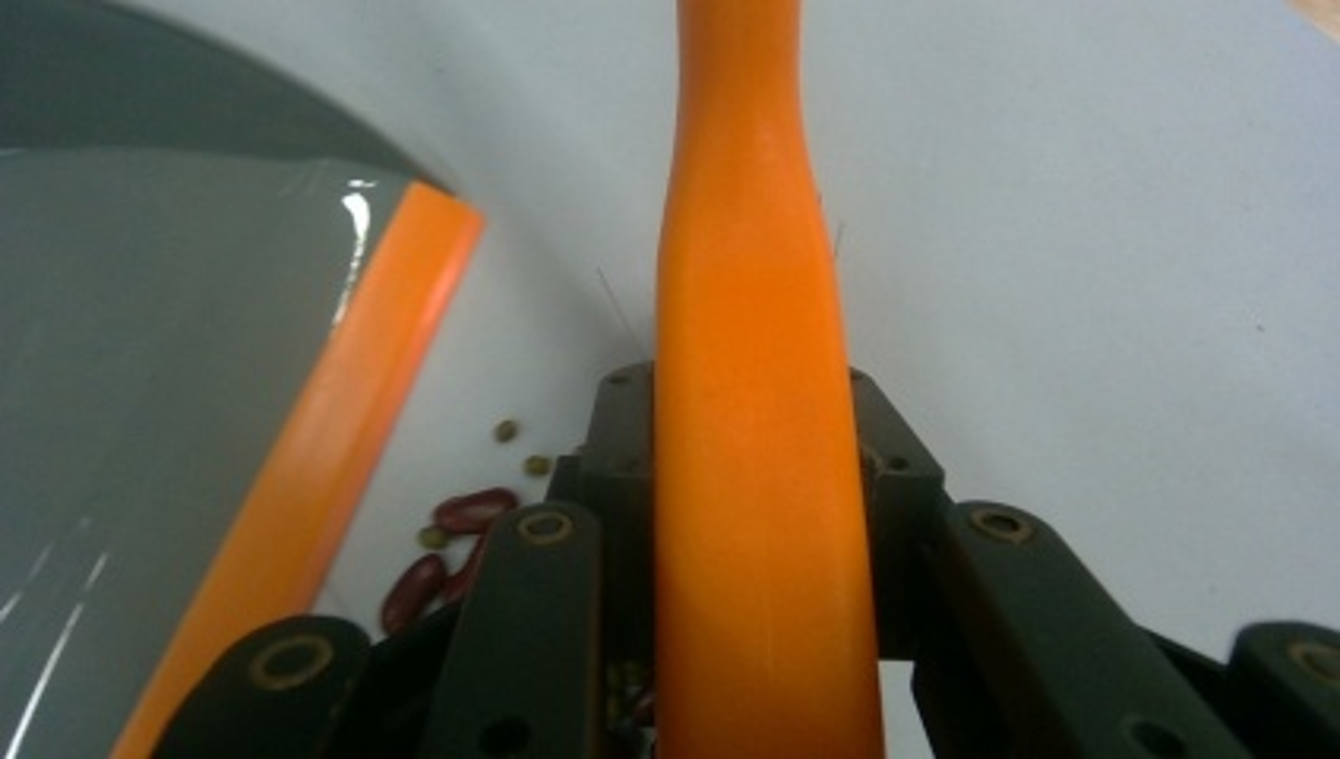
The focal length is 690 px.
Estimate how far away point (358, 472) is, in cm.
13.2
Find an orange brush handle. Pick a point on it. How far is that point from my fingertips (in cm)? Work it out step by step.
Where the fingertips would meet: at (723, 419), depth ~ 11.2 cm
Orange brush handle: at (766, 618), depth ~ 6.8 cm
Forward = object depth - fingertip depth = 6.8 - 11.2 = -4.4 cm
Right of the fingertips ~ 0.1 cm
Down from the fingertips ~ 1.7 cm
Total distance = sqrt(forward**2 + right**2 + down**2) = sqrt((-4.4)**2 + 0.1**2 + 1.7**2) = 4.7 cm
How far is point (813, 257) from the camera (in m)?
0.085
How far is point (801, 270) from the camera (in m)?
0.084
